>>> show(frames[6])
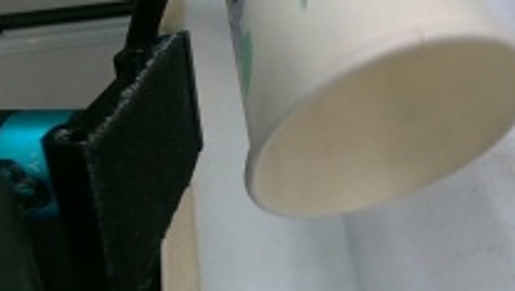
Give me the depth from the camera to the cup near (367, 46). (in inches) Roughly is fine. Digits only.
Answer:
4
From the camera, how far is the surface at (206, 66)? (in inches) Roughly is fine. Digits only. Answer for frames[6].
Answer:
13
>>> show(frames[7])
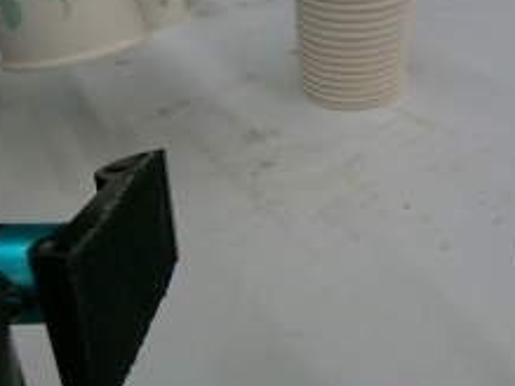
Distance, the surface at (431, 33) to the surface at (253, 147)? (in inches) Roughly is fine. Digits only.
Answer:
8
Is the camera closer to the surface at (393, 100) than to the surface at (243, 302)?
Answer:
No
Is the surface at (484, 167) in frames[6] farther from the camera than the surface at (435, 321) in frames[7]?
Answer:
Yes
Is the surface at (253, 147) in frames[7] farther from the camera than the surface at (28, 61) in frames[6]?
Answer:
No
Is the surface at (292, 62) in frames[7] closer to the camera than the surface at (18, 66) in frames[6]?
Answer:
Yes
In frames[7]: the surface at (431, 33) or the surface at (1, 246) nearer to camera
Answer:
surface at (1, 246)
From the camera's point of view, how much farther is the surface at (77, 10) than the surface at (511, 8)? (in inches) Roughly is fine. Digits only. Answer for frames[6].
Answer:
49
